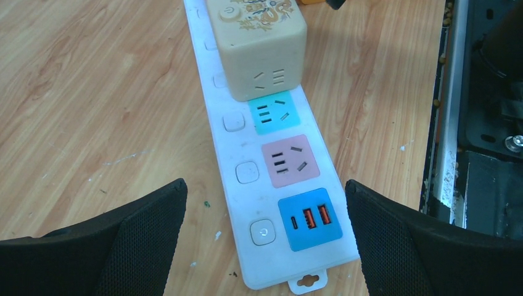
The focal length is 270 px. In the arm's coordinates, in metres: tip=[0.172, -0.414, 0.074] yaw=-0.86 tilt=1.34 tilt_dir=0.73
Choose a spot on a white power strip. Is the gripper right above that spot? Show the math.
White power strip: at (285, 200)
Spot straight below the gripper: (268, 199)
Offset right in the image ≈ 0.011 m
Offset up in the image ≈ -0.001 m
Image right, in the arm's axes = (cos(yaw), sin(yaw)) = (cos(-0.86), sin(-0.86)) = (0.652, -0.758)
Image up, in the arm's axes = (-sin(yaw), cos(yaw)) = (0.758, 0.652)
Move = offset right * image right + offset up * image up = 0.011 * (0.652, -0.758) + (-0.001) * (0.758, 0.652) = (0.006, -0.009) m
Target = tip + move = (0.172, -0.414) + (0.006, -0.009) = (0.178, -0.423) m
Distance to move = sqrt(0.006^2 + (-0.009)^2) = 0.011 m
Lined up (within 0.02 m)? 0.011 < 0.02, so yes
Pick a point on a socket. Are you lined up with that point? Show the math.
Socket: at (311, 223)
Spot straight below the gripper: (268, 199)
Offset right in the image ≈ 0.028 m
Offset up in the image ≈ -0.015 m
Image right, in the arm's axes = (cos(yaw), sin(yaw)) = (cos(-0.86), sin(-0.86)) = (0.652, -0.758)
Image up, in the arm's axes = (-sin(yaw), cos(yaw)) = (0.758, 0.652)
Move = offset right * image right + offset up * image up = 0.028 * (0.652, -0.758) + (-0.015) * (0.758, 0.652) = (0.007, -0.031) m
Target = tip + move = (0.172, -0.414) + (0.007, -0.031) = (0.179, -0.445) m
Distance to move = sqrt(0.007^2 + (-0.031)^2) = 0.032 m
Lined up (within 0.02 m)? 0.032 >= 0.02, so no
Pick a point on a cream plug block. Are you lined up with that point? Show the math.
Cream plug block: at (258, 26)
Spot straight below the gripper: (268, 199)
Offset right in the image ≈ -0.004 m
Offset up in the image ≈ 0.089 m
Image right, in the arm's axes = (cos(yaw), sin(yaw)) = (cos(-0.86), sin(-0.86)) = (0.652, -0.758)
Image up, in the arm's axes = (-sin(yaw), cos(yaw)) = (0.758, 0.652)
Move = offset right * image right + offset up * image up = -0.004 * (0.652, -0.758) + 0.089 * (0.758, 0.652) = (0.065, 0.061) m
Target = tip + move = (0.172, -0.414) + (0.065, 0.061) = (0.237, -0.353) m
Distance to move = sqrt(0.065^2 + 0.061^2) = 0.089 m
Lined up (within 0.02 m)? 0.089 >= 0.02, so no
